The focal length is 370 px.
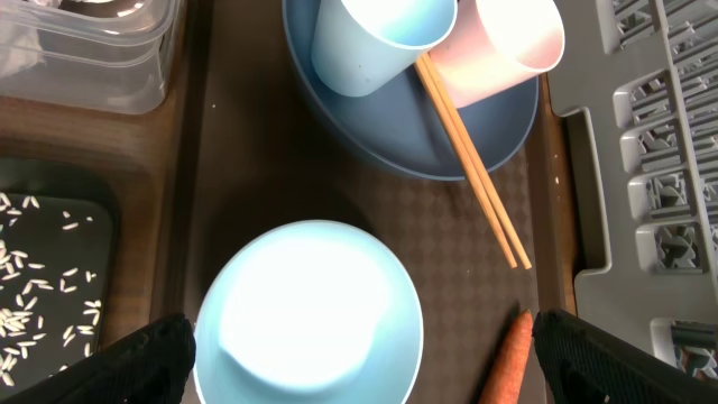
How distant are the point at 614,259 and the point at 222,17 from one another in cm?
35.3

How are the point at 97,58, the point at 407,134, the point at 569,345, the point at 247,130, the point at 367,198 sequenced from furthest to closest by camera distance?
the point at 407,134 > the point at 367,198 > the point at 247,130 > the point at 97,58 > the point at 569,345

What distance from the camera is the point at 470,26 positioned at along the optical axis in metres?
0.22

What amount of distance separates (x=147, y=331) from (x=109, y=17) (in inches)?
4.57

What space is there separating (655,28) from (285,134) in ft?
0.98

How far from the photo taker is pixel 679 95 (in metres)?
0.27

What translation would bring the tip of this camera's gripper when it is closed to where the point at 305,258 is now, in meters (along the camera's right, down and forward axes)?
(-0.033, 0.000, 0.126)

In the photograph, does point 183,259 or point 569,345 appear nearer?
point 569,345

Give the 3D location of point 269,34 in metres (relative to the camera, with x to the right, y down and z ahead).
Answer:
(-0.064, -0.117, 0.252)

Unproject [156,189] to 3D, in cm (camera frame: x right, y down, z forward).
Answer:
(-11.8, -0.8, 20.8)

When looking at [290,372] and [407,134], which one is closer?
[290,372]

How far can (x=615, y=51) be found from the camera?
12.22 inches

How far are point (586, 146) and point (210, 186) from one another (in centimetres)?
32.1

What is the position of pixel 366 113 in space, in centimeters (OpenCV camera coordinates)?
(0.3, -6.6, 26.9)

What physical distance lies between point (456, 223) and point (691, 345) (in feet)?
0.61

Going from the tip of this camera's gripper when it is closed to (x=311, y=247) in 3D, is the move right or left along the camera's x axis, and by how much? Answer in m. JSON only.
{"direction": "left", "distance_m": 0.029}

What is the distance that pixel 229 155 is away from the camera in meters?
0.23

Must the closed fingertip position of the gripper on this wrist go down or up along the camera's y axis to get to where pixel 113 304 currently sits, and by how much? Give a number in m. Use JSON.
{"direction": "down", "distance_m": 0.020}

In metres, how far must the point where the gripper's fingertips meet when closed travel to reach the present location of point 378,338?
0.14

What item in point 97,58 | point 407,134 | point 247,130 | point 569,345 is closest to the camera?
point 569,345

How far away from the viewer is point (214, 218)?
21.7cm

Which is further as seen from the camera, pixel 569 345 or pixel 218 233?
pixel 218 233

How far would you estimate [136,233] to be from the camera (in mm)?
200

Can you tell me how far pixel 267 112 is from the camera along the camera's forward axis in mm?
242

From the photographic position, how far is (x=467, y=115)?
0.28 m

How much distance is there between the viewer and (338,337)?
22.8cm

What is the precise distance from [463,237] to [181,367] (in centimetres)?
23.1
